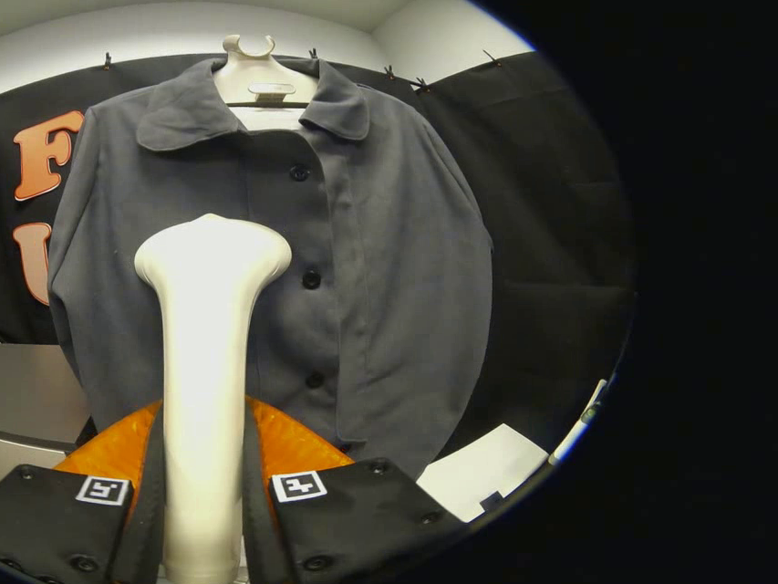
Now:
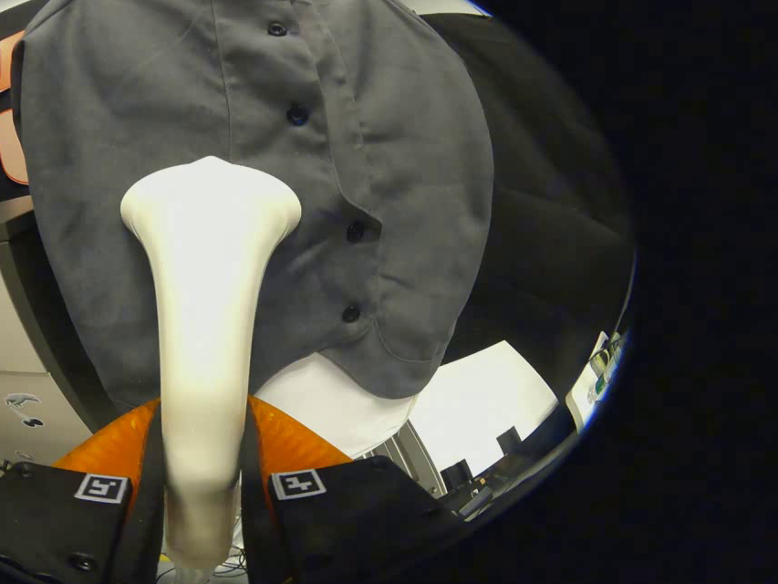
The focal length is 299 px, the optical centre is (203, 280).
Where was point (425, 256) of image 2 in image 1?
[408, 448]
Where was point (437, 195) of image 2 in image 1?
[428, 402]
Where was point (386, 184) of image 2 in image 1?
[384, 407]
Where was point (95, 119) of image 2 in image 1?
[144, 376]
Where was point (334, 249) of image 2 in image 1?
hidden
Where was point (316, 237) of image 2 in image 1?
hidden
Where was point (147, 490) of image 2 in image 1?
on the gripper
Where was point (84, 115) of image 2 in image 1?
[134, 371]
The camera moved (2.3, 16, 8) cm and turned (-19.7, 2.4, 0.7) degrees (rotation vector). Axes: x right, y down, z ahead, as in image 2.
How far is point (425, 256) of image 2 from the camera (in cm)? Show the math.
Same point in image 1: (408, 448)
Lens distortion: too large to triangulate
Depth by eye ≈ 22.9 cm
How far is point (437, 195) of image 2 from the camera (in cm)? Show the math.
Same point in image 1: (428, 402)
Lens distortion: too large to triangulate
Depth by eye ≈ 21.1 cm
